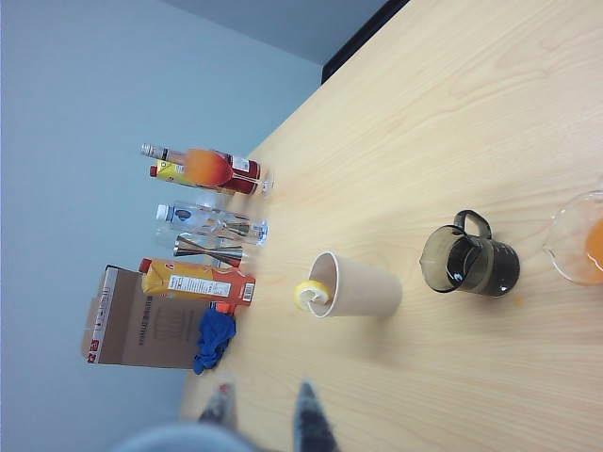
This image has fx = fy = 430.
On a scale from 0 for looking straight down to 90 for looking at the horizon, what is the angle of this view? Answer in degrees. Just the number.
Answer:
66
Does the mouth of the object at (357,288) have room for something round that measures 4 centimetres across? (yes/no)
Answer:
yes
